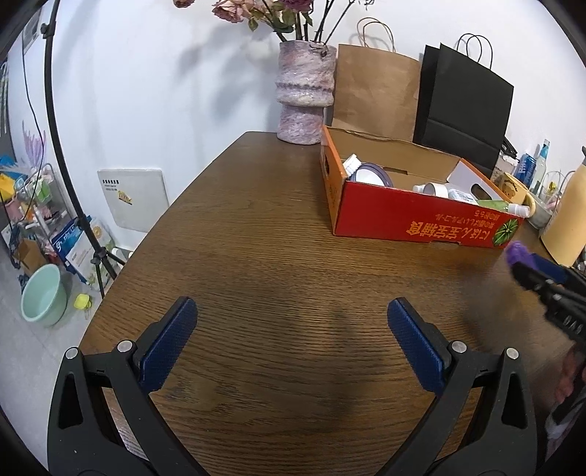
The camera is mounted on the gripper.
**Question:** In this image, which is closer: point (x=403, y=243) or point (x=243, y=390)?
**Answer:** Point (x=243, y=390), it seems.

**Question:** depth check: point (x=397, y=394) vs point (x=351, y=114), which is farther
**Answer:** I think point (x=351, y=114).

**Question:** From where this photo was taken, how far away is point (x=450, y=292)?
**Answer:** Roughly 7.6 inches from the viewpoint.

**Question:** How much is the distance from point (x=351, y=114) to point (x=403, y=243)?
**Answer:** About 14.4 inches, straight-line.

**Question:** What's the depth of point (x=203, y=78) in this frame?
**Answer:** It's about 19.2 inches away.

**Question:** In this picture, how far from the camera is point (x=252, y=264)?
**Answer:** Estimated at 8.3 inches.

